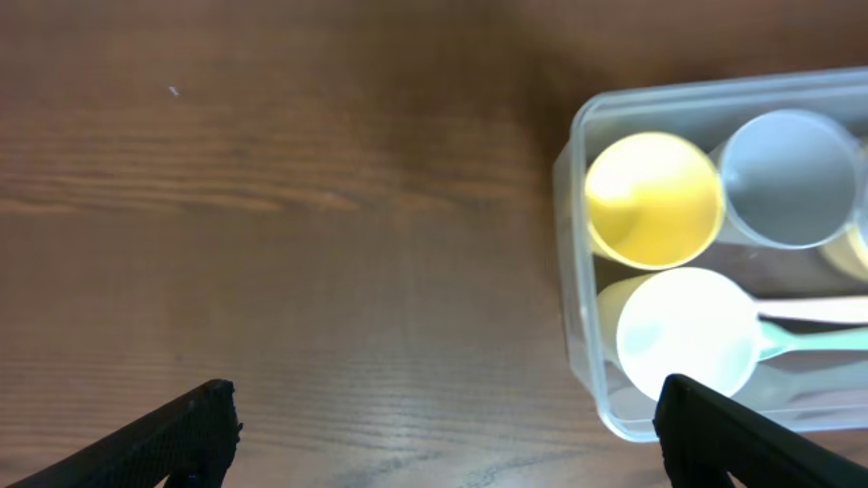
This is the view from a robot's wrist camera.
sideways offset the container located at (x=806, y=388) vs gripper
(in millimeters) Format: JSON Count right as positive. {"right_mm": 278}
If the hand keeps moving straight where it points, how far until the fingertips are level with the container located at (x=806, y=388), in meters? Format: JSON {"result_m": 0.180}
